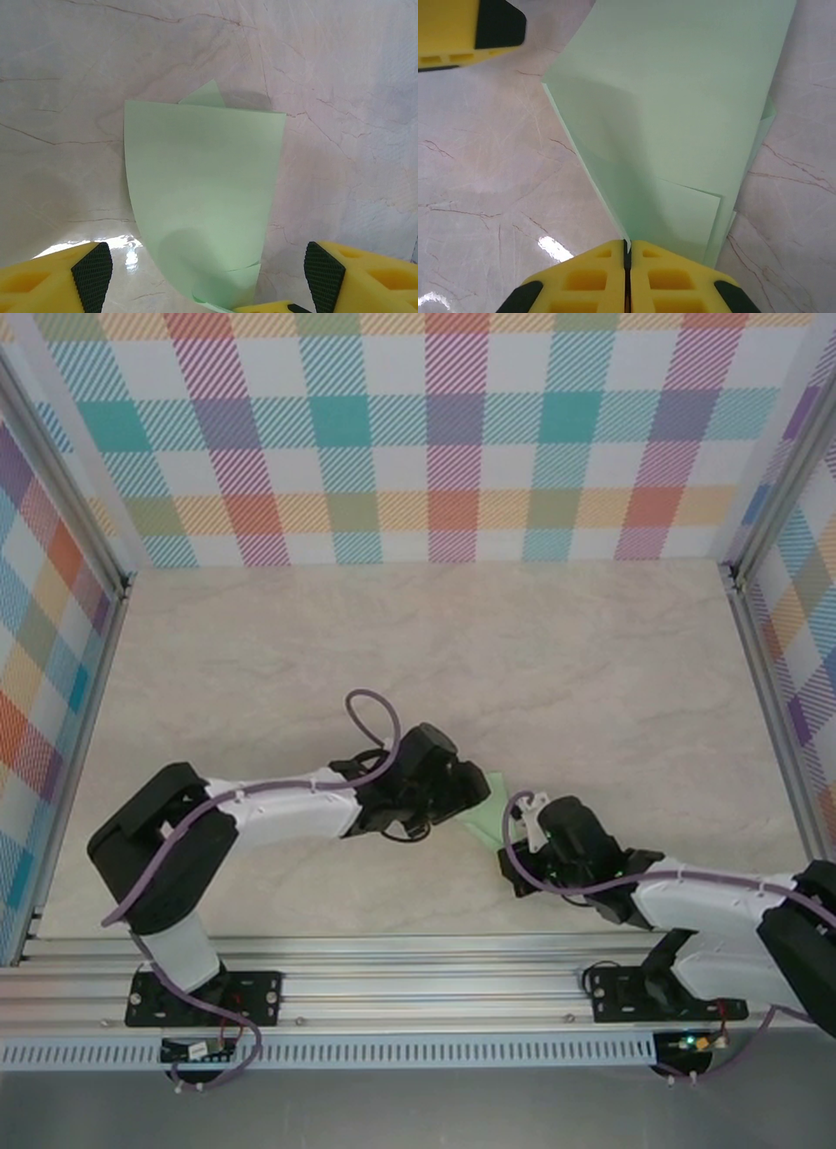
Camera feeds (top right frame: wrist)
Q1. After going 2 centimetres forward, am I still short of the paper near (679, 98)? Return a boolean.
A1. true

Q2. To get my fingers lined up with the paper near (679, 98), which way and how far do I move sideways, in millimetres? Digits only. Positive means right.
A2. 21

